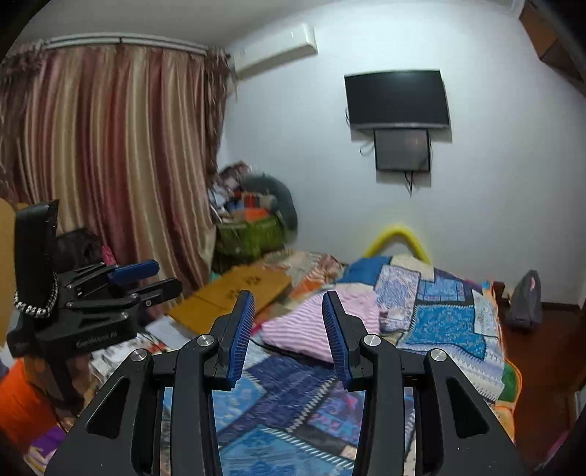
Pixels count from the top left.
What's the 3D distance the spot at (411, 107) to the spot at (356, 339)? Round it. -> 1.66 meters
Guess how far the spot at (220, 167) is from the lens. Round it. -> 2.23 meters
0.04 meters: is the spot at (356, 339) farther than that from the camera? -> Yes
Find the distance between the spot at (411, 107) and the camera. Round it. -> 1.16 meters
which is nearer, the spot at (292, 82) or the spot at (294, 367) -> The spot at (294, 367)
